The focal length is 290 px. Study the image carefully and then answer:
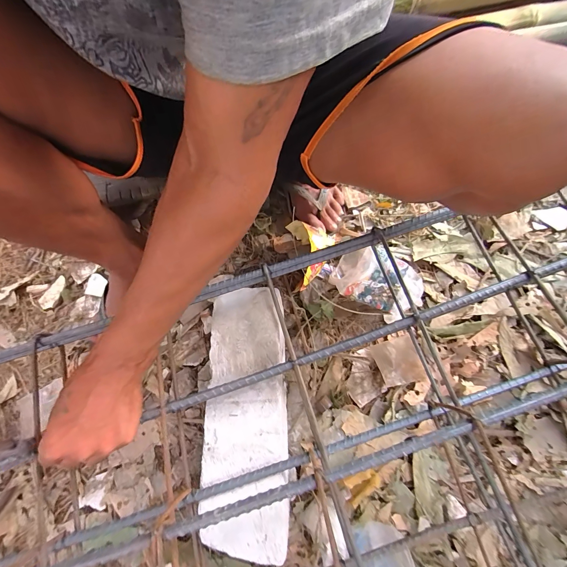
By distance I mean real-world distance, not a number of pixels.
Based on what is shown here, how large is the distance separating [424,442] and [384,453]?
0.037 m

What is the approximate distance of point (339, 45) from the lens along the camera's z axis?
186 millimetres

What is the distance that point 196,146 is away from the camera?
218mm

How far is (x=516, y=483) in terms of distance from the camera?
0.381 metres

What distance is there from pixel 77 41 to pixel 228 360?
34.2cm

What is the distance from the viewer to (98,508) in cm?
41.3

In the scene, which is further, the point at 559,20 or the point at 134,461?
the point at 559,20

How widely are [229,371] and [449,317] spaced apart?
14.55 inches

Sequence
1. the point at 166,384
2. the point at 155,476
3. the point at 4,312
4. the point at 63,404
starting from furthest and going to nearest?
the point at 4,312 → the point at 166,384 → the point at 155,476 → the point at 63,404

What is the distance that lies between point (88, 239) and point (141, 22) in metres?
0.251

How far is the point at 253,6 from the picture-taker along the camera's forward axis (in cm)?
14.4

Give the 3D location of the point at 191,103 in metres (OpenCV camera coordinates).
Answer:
(-0.063, -0.124, 0.198)

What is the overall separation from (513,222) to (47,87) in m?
0.673

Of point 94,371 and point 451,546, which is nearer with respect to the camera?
point 94,371

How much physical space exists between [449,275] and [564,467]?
0.300 meters

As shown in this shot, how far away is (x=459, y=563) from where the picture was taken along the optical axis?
0.357 meters

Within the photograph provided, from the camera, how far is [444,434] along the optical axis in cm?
26.3

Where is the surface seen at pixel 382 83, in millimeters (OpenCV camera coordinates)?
(94, -189, 272)

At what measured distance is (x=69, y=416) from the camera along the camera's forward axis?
0.288m

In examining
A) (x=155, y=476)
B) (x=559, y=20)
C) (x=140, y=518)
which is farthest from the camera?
(x=559, y=20)

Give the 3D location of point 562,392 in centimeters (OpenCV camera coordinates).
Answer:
(25.8, 10.1, 26.5)

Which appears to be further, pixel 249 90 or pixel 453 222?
pixel 453 222

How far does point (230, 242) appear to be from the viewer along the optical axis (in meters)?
0.254
